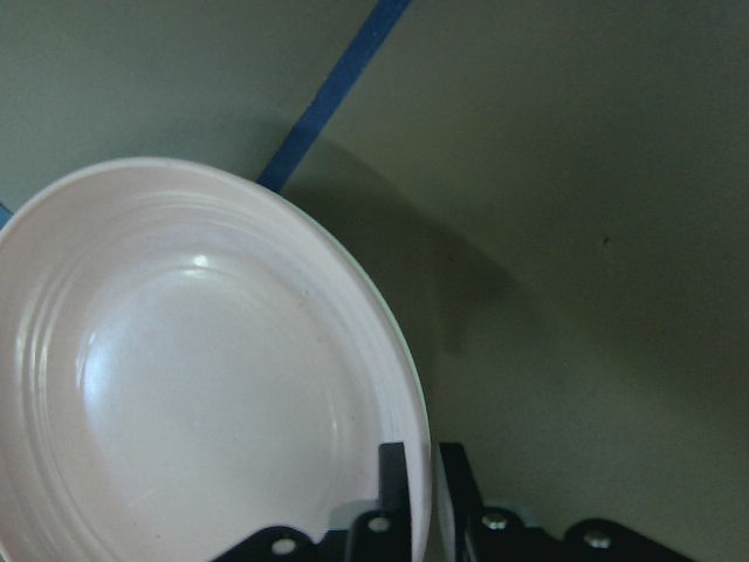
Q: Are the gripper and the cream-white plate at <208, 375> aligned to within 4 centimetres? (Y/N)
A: N
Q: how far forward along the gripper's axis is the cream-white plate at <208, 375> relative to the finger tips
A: 2.1 inches
